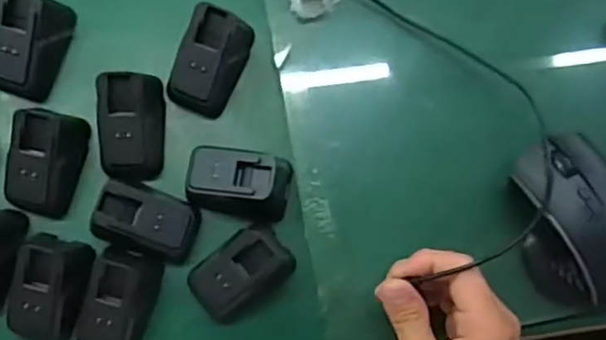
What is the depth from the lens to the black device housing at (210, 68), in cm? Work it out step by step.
Edges: (230, 12), (188, 111)
Real span across the line of sight ≈ 7.3 cm
Span in pixels = √((230 − 188)² + (111 − 12)²) = 108 px
Focal length ≈ 640 px
Distance from the camera = focal length × real span / span in pixels = 640 × 7.3 / 108 = 43.3 cm
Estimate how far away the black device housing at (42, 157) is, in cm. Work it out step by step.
Edges: (56, 112), (31, 213)
Real span across the line of sight ≈ 6.9 cm
Span in pixels = √((56 − 31)² + (213 − 112)²) = 104 px
Distance from the camera = focal length × real span / span in pixels = 640 × 6.9 / 104 = 42.5 cm
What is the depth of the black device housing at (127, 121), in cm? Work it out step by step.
Edges: (130, 71), (130, 182)
Real span across the line of sight ≈ 7.4 cm
Span in pixels = 182 − 71 = 111 px
Distance from the camera = focal length × real span / span in pixels = 640 × 7.4 / 111 = 42.7 cm
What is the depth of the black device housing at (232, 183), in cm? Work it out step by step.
Edges: (187, 172), (289, 194)
Real span across the line of sight ≈ 7.0 cm
Span in pixels = √((289 − 187)² + (194 − 172)²) = 104 px
Distance from the camera = focal length × real span / span in pixels = 640 × 7.0 / 104 = 43.1 cm
